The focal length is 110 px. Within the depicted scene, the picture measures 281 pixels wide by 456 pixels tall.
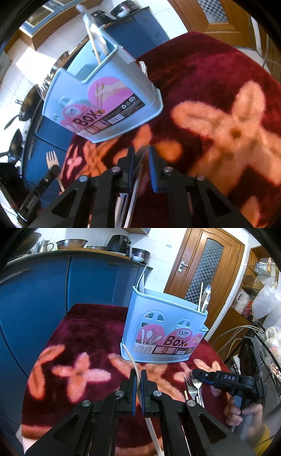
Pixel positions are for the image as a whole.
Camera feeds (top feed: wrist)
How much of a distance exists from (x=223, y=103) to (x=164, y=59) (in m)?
0.192

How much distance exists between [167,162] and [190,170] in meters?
0.027

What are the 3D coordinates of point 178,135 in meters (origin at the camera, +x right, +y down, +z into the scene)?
(0.044, 0.015, 0.120)

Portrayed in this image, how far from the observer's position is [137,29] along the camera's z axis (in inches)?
29.63

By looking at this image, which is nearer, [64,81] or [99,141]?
[64,81]

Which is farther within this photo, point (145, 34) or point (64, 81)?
point (145, 34)

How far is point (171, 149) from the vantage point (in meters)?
0.115

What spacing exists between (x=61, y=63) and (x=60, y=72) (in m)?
0.747

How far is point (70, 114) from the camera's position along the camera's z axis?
14.4 cm

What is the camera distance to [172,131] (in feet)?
0.422

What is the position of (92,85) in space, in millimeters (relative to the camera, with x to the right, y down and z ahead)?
(-55, -41, 109)

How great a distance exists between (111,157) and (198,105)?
0.151m

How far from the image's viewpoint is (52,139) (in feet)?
1.624

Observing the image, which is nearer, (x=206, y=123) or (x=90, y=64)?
(x=206, y=123)

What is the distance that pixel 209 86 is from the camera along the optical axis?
0.123 metres

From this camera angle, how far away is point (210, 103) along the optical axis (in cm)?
11.3

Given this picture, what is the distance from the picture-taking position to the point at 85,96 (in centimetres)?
11.9

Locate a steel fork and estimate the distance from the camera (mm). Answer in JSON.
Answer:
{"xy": [140, 154], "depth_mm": 130}
